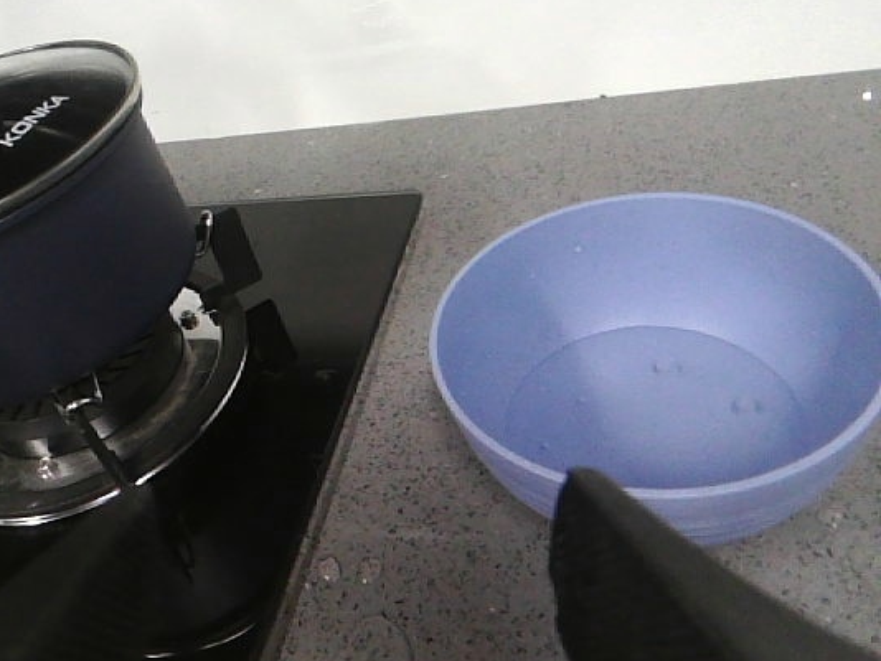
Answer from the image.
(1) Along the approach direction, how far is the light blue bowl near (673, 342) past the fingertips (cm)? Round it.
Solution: Approx. 21 cm
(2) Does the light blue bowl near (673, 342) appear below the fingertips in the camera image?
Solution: No
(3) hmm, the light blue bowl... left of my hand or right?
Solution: Right
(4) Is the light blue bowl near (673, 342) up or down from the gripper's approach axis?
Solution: Down
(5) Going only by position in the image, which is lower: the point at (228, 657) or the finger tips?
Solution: The point at (228, 657)
